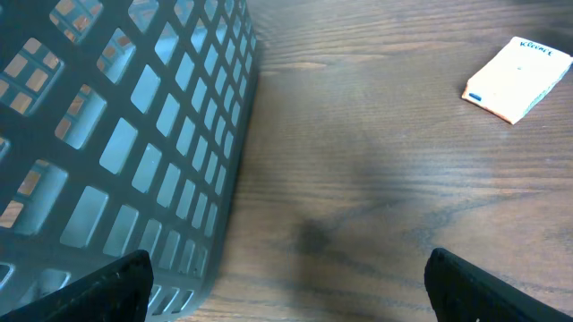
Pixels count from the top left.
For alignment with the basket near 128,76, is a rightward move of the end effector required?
No.

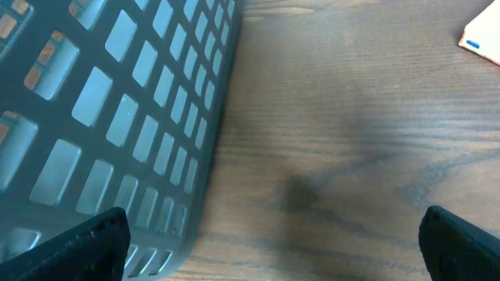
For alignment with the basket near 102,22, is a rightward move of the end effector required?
No.

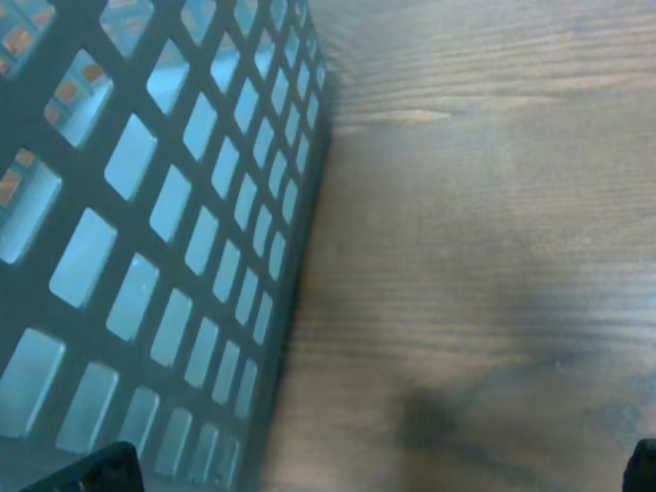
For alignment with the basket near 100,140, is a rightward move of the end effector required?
No.

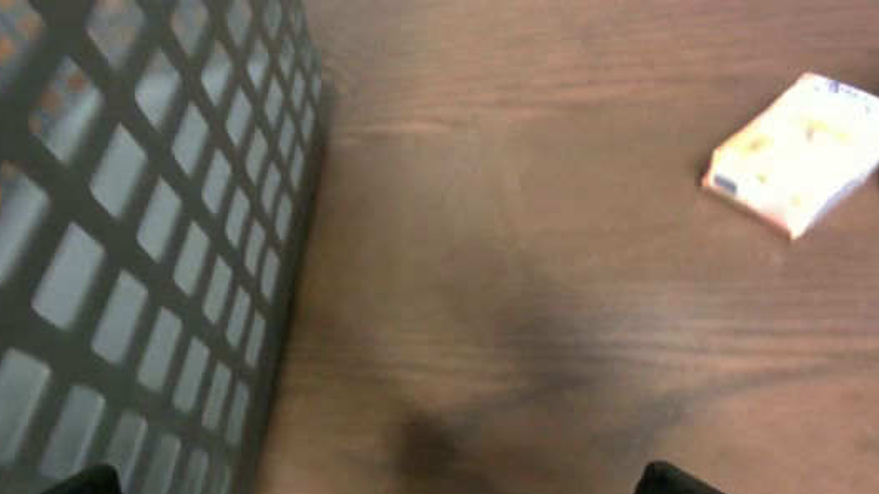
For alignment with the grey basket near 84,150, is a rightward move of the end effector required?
No.

